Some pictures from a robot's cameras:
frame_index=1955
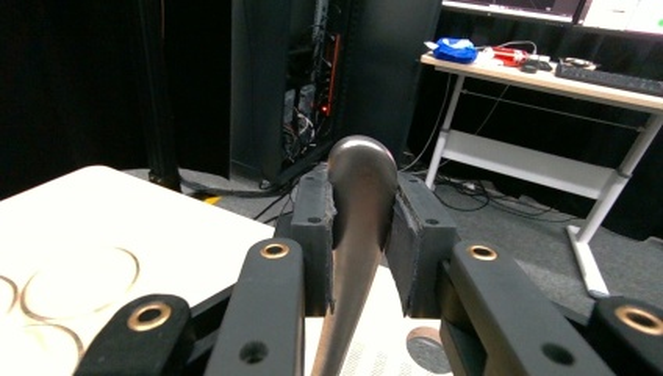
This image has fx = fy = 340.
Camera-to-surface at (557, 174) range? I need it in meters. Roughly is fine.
1.5 meters
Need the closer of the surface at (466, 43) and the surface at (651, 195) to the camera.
the surface at (466, 43)
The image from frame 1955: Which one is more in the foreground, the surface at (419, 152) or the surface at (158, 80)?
the surface at (158, 80)
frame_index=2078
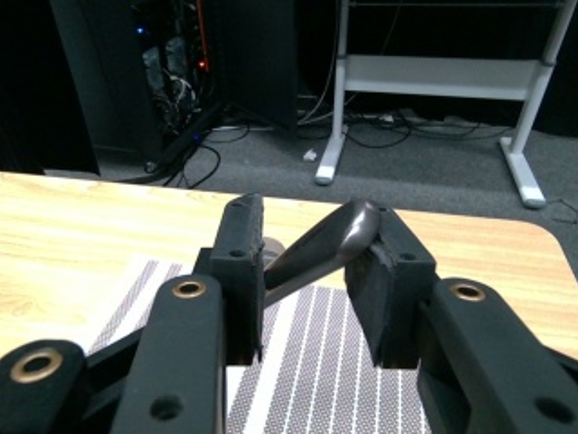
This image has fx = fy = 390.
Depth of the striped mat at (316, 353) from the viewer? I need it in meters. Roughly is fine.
0.3 meters
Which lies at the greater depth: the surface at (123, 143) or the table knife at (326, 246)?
the surface at (123, 143)
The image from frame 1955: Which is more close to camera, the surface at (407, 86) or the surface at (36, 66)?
the surface at (36, 66)
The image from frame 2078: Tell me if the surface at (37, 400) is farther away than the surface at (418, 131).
no
